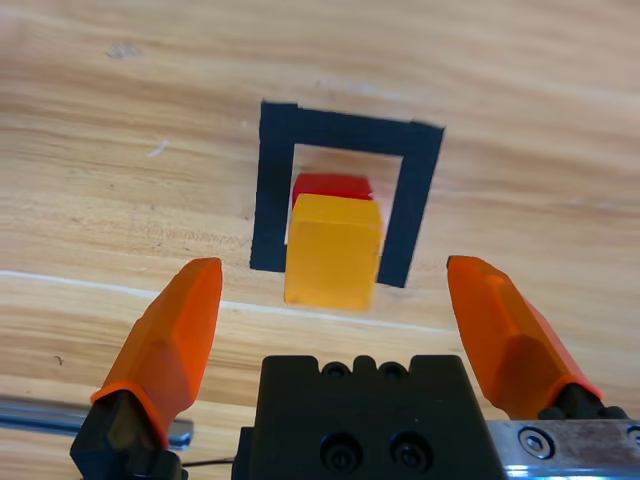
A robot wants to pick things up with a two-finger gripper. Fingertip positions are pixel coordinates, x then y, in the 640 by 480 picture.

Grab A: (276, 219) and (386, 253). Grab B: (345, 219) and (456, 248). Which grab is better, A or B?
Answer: A

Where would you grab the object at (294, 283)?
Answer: [[269, 236], [394, 244]]

